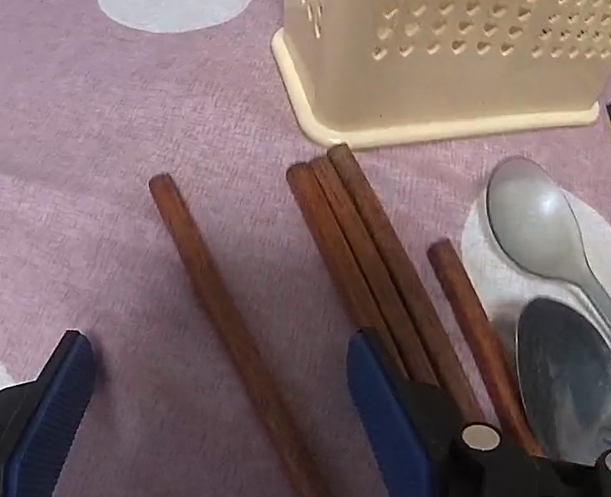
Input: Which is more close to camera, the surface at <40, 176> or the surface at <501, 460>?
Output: The surface at <501, 460> sits closer.
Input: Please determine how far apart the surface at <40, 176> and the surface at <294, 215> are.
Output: About 80 mm, straight-line.
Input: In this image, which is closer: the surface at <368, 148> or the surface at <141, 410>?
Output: Going with the surface at <141, 410>.
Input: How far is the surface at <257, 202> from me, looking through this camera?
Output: Somewhere near 149 mm.
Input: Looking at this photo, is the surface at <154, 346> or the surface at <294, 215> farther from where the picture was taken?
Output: I'd go with the surface at <294, 215>.
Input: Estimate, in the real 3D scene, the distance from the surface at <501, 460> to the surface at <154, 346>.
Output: 87 mm
